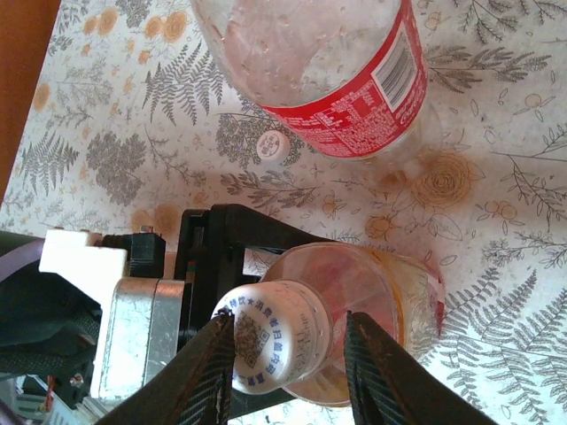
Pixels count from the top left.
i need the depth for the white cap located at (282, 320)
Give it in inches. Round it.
The depth of the white cap located at (282, 320) is 4 in.
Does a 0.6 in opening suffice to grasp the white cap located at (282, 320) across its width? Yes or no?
no
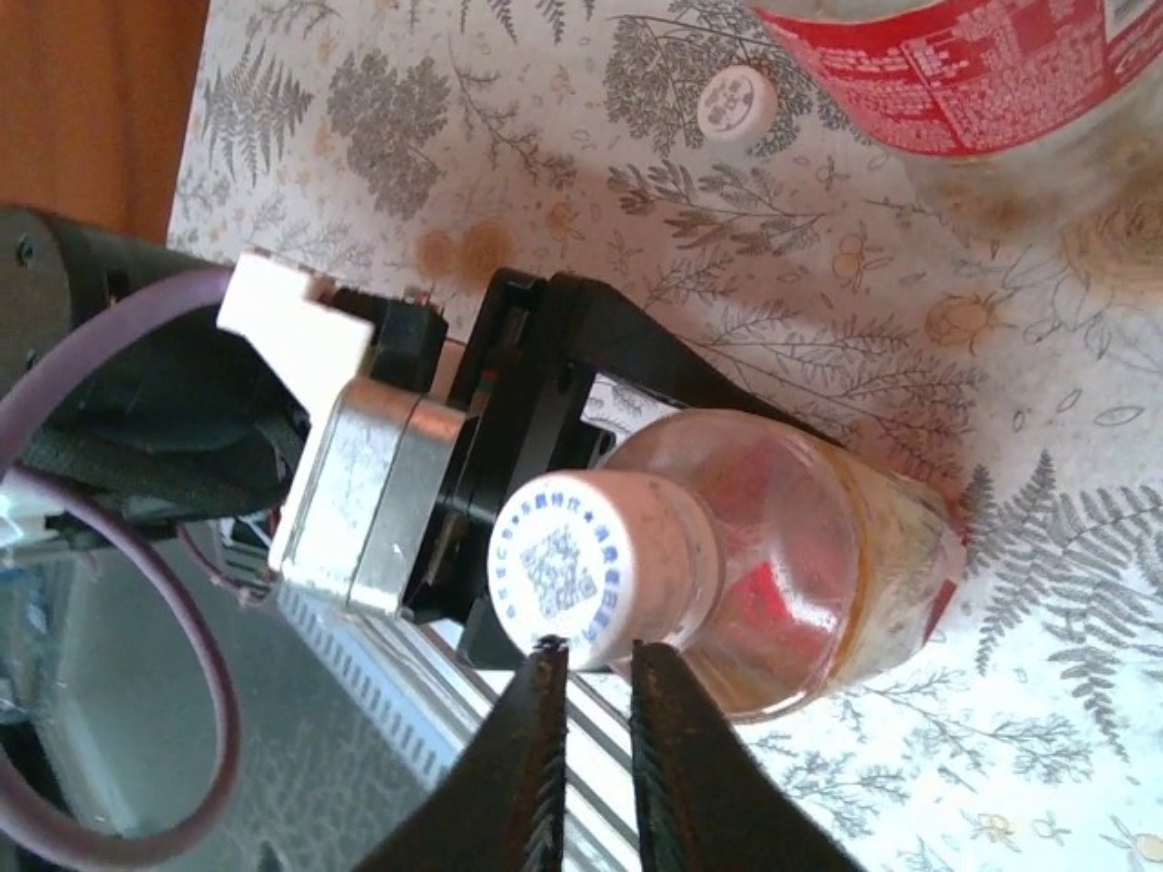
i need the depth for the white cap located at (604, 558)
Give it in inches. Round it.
The depth of the white cap located at (604, 558) is 4 in.
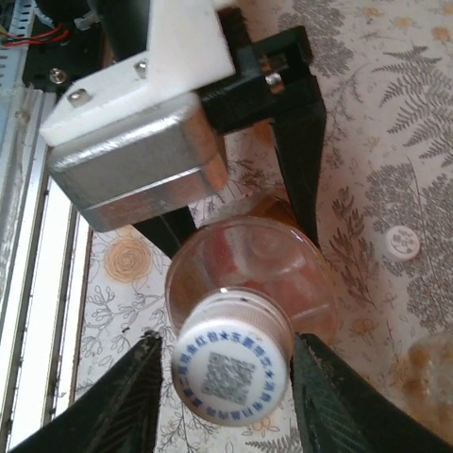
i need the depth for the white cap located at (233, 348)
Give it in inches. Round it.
The depth of the white cap located at (233, 348) is 3 in.
